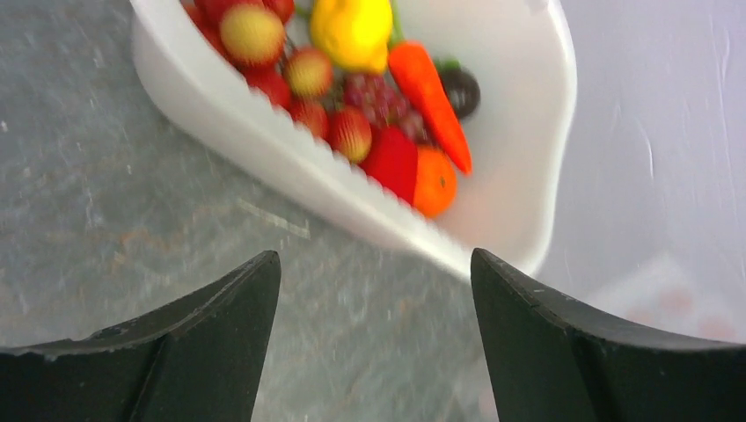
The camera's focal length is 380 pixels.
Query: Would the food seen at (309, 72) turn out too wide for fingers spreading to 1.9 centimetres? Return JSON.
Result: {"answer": true}
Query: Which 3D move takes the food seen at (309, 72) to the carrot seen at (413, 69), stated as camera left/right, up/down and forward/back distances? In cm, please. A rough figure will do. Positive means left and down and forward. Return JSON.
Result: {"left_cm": -8, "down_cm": -4, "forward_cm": 10}
